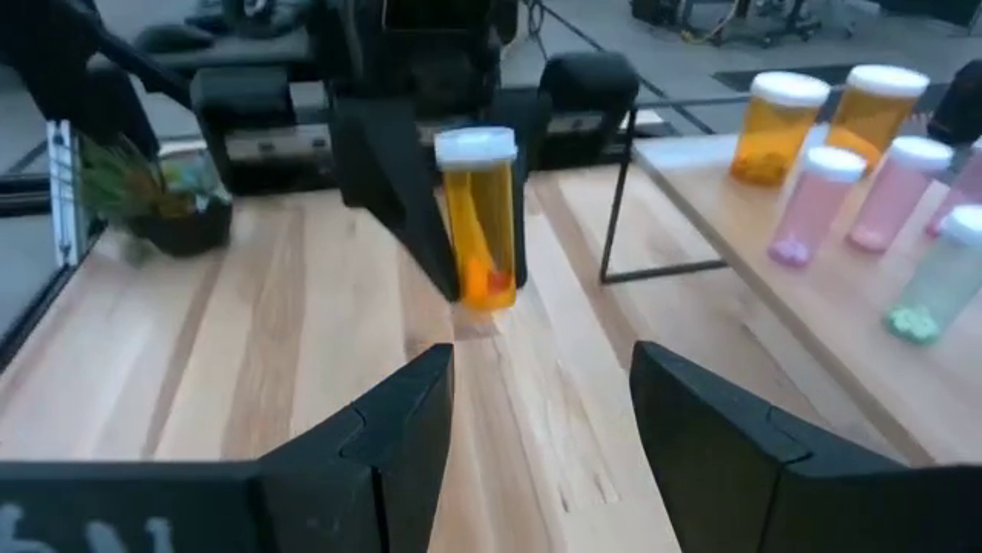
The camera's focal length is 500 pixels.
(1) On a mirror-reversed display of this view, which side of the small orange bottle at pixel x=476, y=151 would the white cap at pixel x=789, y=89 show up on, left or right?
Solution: Left
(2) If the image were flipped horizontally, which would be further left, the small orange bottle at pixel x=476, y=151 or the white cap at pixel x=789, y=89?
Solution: The white cap
